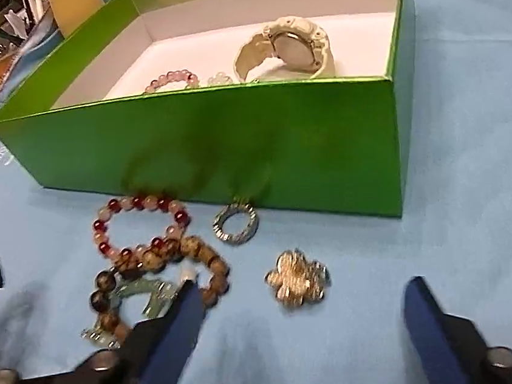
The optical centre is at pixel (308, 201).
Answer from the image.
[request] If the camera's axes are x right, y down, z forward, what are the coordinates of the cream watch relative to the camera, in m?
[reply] (-0.011, -0.092, 0.233)
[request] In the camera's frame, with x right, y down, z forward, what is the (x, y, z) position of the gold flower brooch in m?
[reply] (-0.003, 0.034, 0.142)
